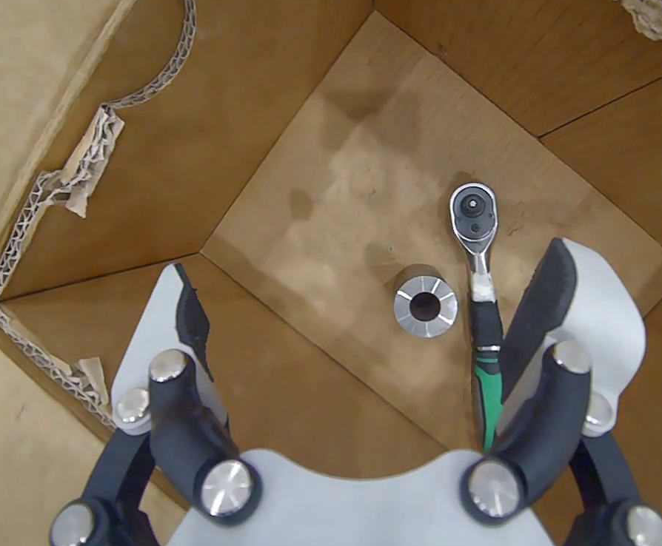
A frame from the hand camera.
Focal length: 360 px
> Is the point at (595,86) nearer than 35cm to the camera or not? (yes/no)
yes
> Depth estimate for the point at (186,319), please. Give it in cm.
about 10.2cm
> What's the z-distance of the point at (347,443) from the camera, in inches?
about 8.8in
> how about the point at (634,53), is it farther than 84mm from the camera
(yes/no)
yes
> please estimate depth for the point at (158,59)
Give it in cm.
about 13.3cm
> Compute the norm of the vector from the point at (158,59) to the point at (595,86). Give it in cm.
about 19.0cm
